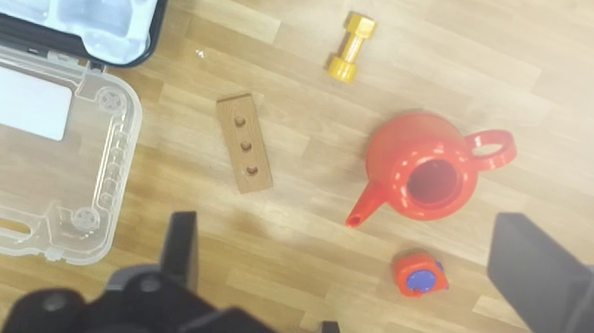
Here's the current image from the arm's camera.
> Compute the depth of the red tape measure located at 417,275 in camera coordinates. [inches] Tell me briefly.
Close to 25 inches.
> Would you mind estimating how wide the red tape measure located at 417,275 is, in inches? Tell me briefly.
Somewhere near 2 inches.
